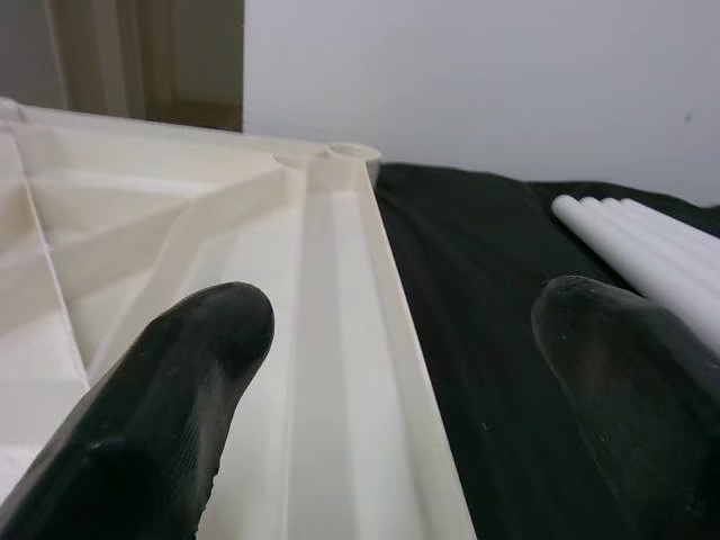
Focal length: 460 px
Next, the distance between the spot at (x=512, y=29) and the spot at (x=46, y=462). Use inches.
~22.2 inches
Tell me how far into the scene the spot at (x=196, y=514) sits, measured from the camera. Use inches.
The camera is 2.7 inches from the spot at (x=196, y=514).
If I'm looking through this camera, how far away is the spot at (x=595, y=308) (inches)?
About 3.2 inches from the camera.
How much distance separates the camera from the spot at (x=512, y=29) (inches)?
Roughly 19.7 inches from the viewpoint.
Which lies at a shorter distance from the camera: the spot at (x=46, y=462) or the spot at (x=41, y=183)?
I'd say the spot at (x=46, y=462).
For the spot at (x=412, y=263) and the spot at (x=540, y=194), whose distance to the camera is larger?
The spot at (x=540, y=194), it's more distant.
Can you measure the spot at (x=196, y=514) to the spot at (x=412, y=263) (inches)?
roughly 10.7 inches
